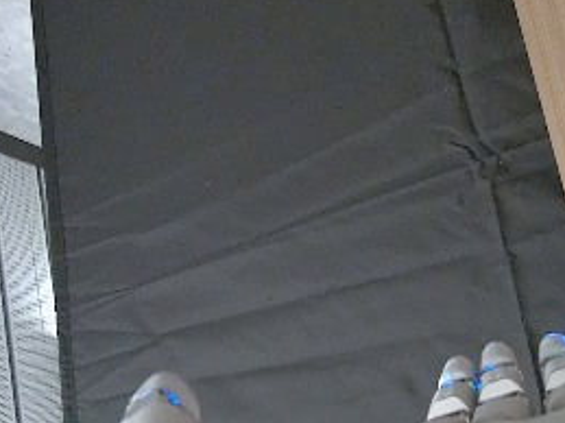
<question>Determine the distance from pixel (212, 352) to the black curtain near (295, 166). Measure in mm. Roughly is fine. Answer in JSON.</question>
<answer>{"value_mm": 296}</answer>
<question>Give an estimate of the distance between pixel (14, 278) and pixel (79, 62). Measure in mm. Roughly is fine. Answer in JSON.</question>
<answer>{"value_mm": 963}</answer>
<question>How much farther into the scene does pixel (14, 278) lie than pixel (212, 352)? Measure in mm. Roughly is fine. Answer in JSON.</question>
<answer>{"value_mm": 979}</answer>
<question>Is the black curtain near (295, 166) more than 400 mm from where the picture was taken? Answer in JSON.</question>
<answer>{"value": true}</answer>
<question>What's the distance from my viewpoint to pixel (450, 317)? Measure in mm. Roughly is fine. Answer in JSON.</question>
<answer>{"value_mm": 592}</answer>
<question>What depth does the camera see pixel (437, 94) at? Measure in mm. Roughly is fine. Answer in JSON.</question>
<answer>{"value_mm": 648}</answer>
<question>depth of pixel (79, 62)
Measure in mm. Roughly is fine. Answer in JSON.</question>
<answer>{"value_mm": 1064}</answer>
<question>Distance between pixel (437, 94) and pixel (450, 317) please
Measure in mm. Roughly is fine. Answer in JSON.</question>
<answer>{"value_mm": 272}</answer>
